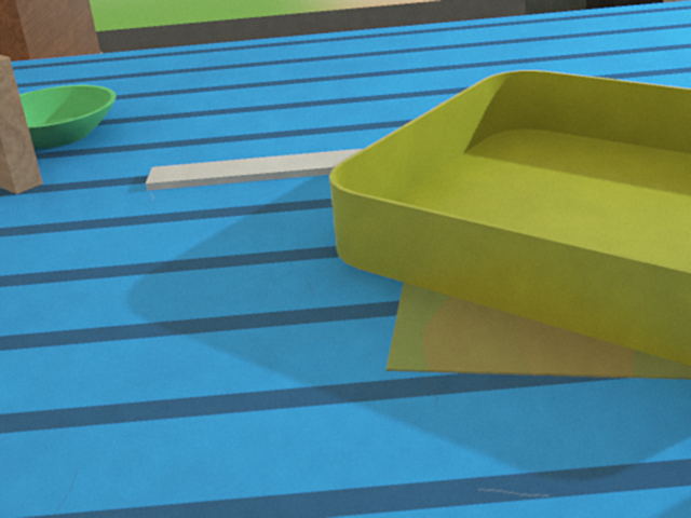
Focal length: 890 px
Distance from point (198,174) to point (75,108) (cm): 17.3 centimeters
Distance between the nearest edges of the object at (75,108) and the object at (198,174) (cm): 7.7 centimeters
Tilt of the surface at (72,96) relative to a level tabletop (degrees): 49°
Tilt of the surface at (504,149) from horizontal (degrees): 0°
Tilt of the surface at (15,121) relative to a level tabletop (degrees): 90°
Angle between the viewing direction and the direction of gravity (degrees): 62°
